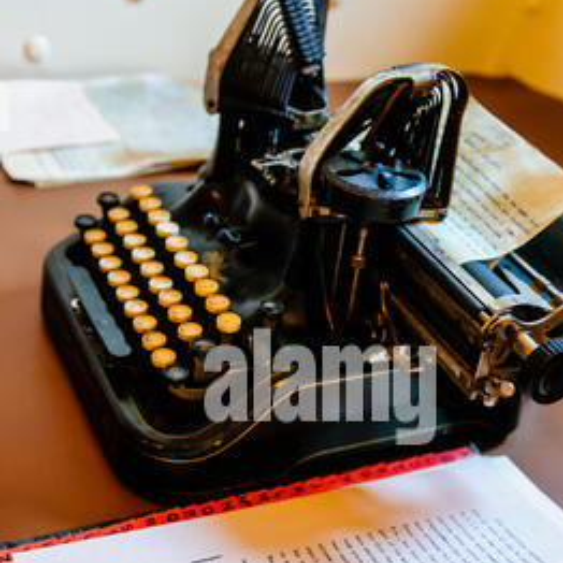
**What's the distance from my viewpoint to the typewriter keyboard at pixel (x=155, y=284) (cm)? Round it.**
approx. 99cm

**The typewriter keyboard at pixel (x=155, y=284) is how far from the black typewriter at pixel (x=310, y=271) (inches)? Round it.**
approx. 4in

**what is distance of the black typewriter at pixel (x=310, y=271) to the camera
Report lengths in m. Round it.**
approx. 0.97m

